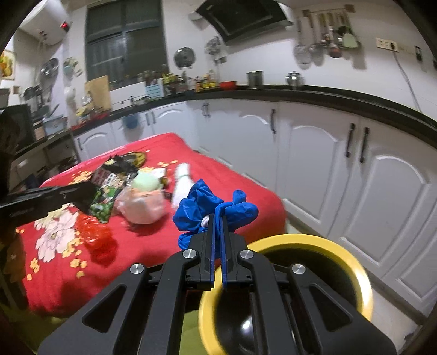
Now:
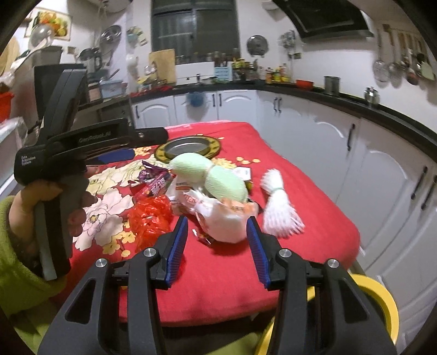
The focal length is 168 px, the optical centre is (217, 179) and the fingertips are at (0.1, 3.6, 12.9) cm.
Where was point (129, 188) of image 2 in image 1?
[76, 206]
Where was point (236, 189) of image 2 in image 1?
[146, 183]
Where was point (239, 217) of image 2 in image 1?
[144, 200]
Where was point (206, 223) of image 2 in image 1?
[125, 213]
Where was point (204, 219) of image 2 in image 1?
[125, 210]
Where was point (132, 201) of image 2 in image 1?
[80, 215]
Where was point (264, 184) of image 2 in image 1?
[175, 176]
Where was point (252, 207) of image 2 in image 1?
[158, 192]
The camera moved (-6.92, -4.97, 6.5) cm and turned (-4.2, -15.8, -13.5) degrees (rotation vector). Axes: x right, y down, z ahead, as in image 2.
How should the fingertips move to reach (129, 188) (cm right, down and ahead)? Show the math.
Match in image 1: (76, 206)
Lens distortion: too large to triangulate
Depth by eye ≈ 31.5 cm
Right of the camera ≈ -18.2 cm
Down from the camera ≈ 2.0 cm
Offset = (right, down, depth) - fingertips = (-18.2, 2.0, 31.5) - (0.1, 3.6, 12.9) = (-18.3, -1.6, 18.6) cm
Would closing now pinch that exact spot? no
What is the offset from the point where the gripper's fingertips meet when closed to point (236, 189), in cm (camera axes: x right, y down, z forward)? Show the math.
Match in image 1: (146, 183)
Lens distortion: too large to triangulate
Depth by eye ≈ 24.2 cm
Right of the camera = (x - centre x) × depth / focal length = (236 - 217) × 24.2 / 168 = 2.7 cm
Down from the camera = (y - centre y) × depth / focal length = (189 - 179) × 24.2 / 168 = 1.4 cm
Offset = (right, down, depth) - fingertips = (2.7, 1.4, 24.2) - (0.1, 3.6, 12.9) = (2.6, -2.2, 11.3) cm
Would closing now pinch that exact spot? no
